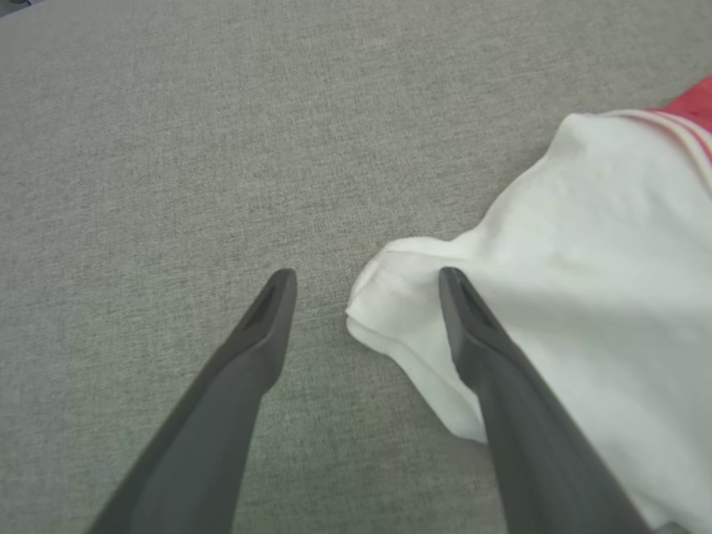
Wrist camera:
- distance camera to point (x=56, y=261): 14.5cm
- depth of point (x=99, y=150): 16.0cm
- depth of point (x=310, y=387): 12.2cm
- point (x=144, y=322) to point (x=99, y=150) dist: 8.8cm
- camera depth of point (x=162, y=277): 13.8cm
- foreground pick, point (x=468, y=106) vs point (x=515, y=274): Point (x=515, y=274)
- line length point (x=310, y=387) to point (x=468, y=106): 12.7cm
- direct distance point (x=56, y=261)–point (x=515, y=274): 17.7cm
